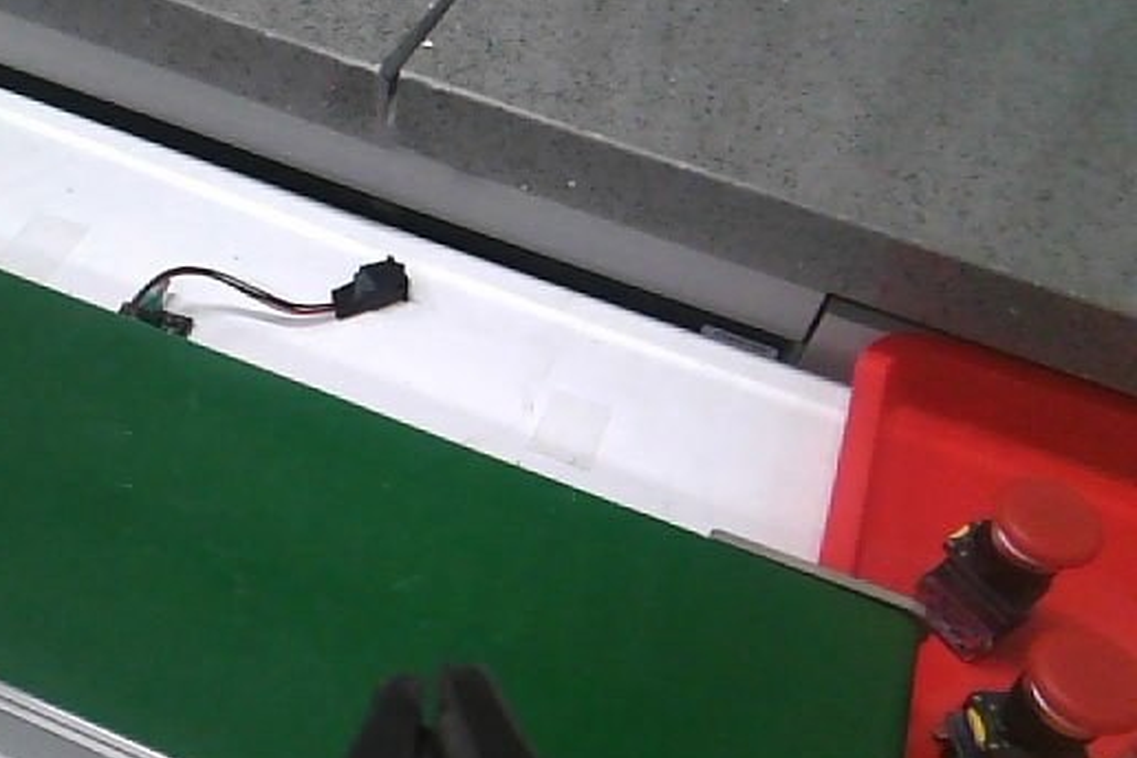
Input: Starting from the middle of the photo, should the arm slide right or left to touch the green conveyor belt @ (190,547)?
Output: left
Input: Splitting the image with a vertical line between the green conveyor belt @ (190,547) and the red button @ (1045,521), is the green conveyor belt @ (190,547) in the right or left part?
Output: left
